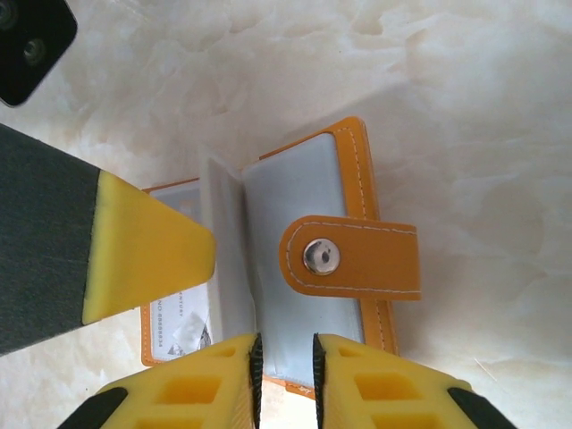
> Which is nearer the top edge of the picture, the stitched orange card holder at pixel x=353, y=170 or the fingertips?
The stitched orange card holder at pixel x=353, y=170 is closer to the top edge than the fingertips.
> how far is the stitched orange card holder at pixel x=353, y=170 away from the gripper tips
The gap between the jaw tips and the stitched orange card holder at pixel x=353, y=170 is about 6 centimetres.
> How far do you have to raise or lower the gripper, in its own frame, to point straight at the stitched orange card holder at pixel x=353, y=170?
The gripper's vertical error to the stitched orange card holder at pixel x=353, y=170, expressed in its own frame, is 4 centimetres up.
